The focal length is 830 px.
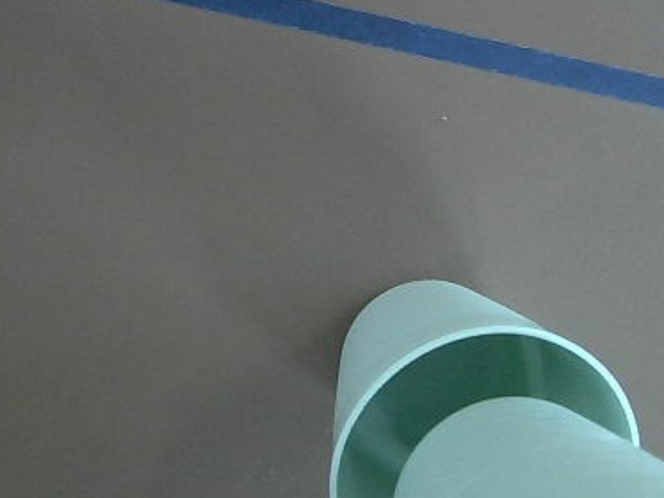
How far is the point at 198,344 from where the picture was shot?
10.67 inches

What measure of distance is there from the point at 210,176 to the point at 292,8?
5.8cm

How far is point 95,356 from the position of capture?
0.269m

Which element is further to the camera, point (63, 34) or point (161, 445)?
point (161, 445)

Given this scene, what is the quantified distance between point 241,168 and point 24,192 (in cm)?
6.7

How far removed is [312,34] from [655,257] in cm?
13.6

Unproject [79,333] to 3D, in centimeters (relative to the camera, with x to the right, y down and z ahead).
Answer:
(-8.0, 2.7, 26.7)

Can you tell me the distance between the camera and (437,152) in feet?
0.862

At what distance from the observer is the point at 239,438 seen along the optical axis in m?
0.280

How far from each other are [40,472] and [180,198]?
102 millimetres

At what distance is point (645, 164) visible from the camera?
0.269 m

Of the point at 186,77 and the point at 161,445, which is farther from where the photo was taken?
the point at 161,445

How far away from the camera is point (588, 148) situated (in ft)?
0.873

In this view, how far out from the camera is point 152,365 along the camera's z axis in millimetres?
271

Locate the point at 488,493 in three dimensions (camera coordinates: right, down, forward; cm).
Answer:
(3.1, 4.8, 16.6)

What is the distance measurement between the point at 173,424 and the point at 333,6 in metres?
0.144

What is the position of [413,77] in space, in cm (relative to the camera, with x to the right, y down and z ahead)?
(2.6, -5.4, 25.7)

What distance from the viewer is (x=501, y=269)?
0.273 metres

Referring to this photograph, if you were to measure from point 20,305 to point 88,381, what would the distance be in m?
0.033

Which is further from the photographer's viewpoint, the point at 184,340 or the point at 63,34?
the point at 184,340

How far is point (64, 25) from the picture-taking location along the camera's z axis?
245 millimetres
